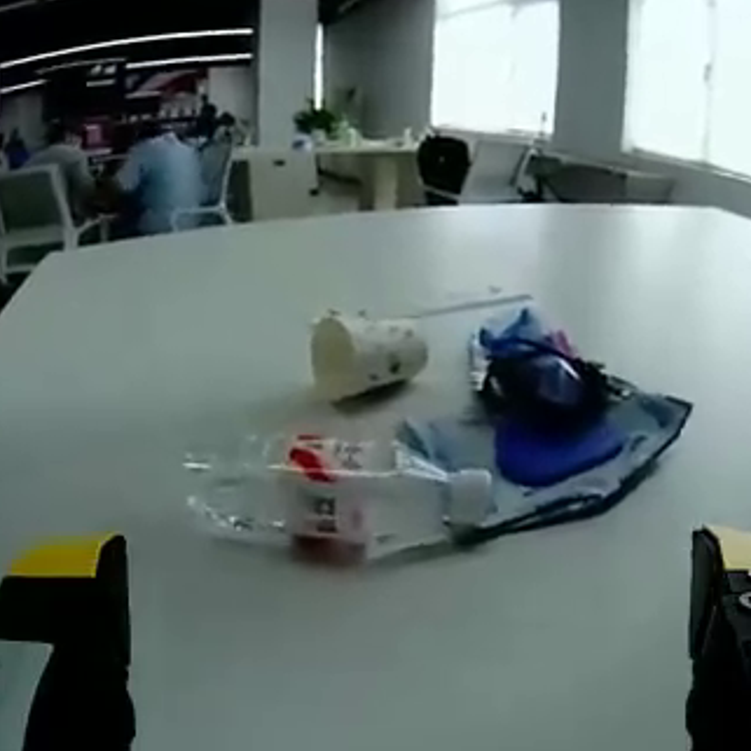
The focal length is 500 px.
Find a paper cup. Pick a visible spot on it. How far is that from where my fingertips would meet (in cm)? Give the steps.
Where the fingertips would meet: pixel (386, 520), depth: about 12.4 cm
Paper cup: pixel (361, 352), depth: about 37.8 cm
Ahead = object depth - fingertip depth = 37.8 - 12.4 = 25.4 cm
Right of the fingertips: about -2.4 cm
Down from the fingertips: about -3.3 cm
Total distance = sqrt(ahead^2 + right^2 + down^2) = sqrt(25.4^2 + (-2.4)^2 + (-3.3)^2) = 25.7 cm
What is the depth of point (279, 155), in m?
3.100
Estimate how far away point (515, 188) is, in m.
2.777
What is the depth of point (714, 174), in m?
2.159
